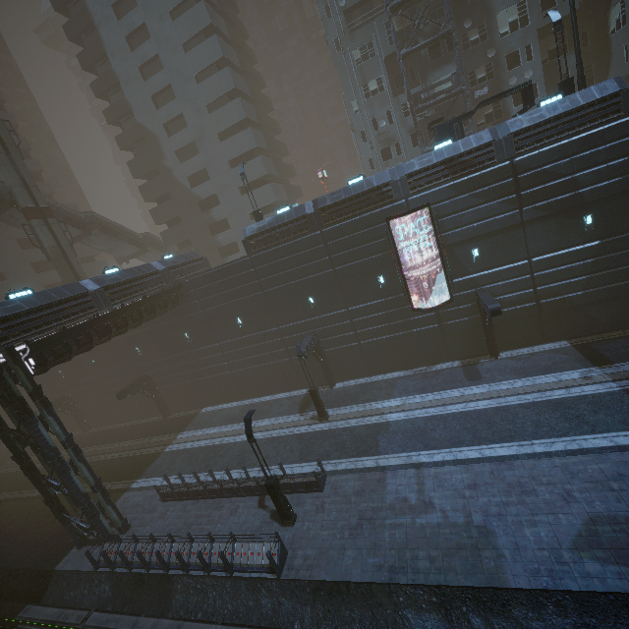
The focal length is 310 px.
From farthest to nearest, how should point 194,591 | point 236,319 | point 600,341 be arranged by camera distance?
point 236,319 → point 600,341 → point 194,591

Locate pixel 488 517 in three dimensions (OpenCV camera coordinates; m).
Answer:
(6.61, 7.69, 11.92)

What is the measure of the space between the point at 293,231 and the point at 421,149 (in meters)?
15.8

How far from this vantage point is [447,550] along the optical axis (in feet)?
37.2

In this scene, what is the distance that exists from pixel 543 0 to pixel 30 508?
5738cm

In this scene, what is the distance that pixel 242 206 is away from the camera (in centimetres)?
3747

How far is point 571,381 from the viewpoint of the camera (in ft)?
55.6

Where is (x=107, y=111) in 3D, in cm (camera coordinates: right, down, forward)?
(-2471, -2424, 3756)

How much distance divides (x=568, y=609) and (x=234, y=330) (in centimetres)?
2385

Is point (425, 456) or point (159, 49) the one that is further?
point (159, 49)

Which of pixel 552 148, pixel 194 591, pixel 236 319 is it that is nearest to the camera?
pixel 194 591

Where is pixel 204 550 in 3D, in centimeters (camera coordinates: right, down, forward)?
(-481, 1038, 1380)

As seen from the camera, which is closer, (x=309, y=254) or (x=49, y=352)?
(x=49, y=352)

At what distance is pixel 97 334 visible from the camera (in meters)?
19.0

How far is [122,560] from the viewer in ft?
49.6

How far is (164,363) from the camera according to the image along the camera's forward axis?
29.8m

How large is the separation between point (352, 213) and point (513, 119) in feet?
34.2

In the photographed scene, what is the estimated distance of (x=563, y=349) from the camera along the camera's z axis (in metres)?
19.8

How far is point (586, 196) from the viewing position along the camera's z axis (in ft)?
58.1

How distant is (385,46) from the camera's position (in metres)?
27.9

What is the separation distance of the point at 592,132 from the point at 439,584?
22379 mm

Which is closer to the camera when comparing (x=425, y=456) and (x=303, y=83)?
(x=425, y=456)

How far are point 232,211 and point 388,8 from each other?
78.4 feet
